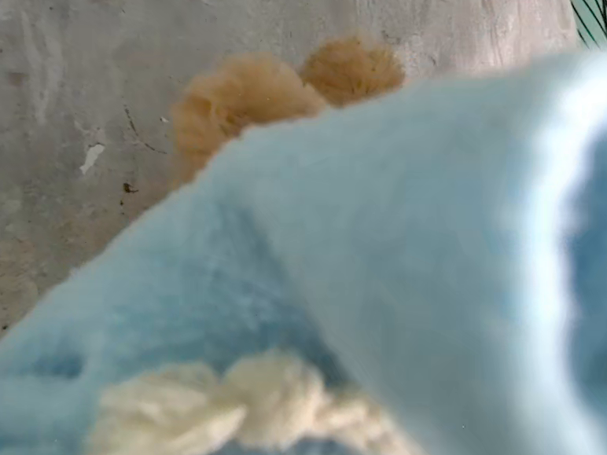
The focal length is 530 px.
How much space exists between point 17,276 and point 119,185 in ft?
0.139

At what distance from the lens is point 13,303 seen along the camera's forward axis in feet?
0.533

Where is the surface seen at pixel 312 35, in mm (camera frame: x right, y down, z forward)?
(4, -90, 257)

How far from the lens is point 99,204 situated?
18.1 centimetres

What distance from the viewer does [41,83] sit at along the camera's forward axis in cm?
16.5

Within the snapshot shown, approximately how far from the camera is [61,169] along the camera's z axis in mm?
171

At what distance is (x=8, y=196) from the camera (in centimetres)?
16.0

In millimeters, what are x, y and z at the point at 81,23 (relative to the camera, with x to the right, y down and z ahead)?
(-76, -65, 173)

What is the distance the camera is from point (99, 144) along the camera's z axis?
180mm

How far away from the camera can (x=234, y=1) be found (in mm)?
221

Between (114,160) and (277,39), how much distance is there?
3.85 inches

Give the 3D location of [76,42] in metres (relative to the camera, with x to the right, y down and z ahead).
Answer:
(-0.077, -0.059, 0.173)

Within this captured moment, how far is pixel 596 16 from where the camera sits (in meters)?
0.617

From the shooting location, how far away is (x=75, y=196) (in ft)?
0.574
